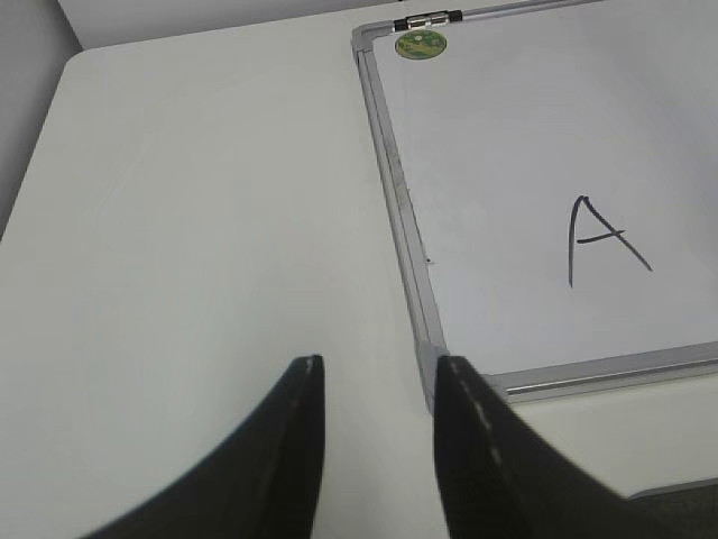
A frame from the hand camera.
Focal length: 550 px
Tell me the distance from the viewpoint to the spot at column 457, row 469.
A. 319 mm
B. 177 mm
C. 98 mm
D. 575 mm

C

In terms of depth, which comes first from the camera: the spot at column 316, row 410 or the spot at column 62, row 290?
A. the spot at column 62, row 290
B. the spot at column 316, row 410

B

Along the viewing direction, how far away is the spot at column 530, row 231?
A. 2340 mm
B. 731 mm
C. 409 mm
D. 1308 mm

C

Depth to the spot at column 154, row 244, please.
A. 274 mm
B. 441 mm

B

what is distance between the spot at column 316, row 410 and the spot at column 62, row 290
A. 378 mm
B. 604 mm

A

In this image, is the spot at column 476, row 204 over 920 mm away from the camera?
A. No
B. Yes

A

Tell me the distance from the viewpoint to the spot at column 275, row 317.
A. 1446 mm
B. 748 mm
C. 387 mm

C

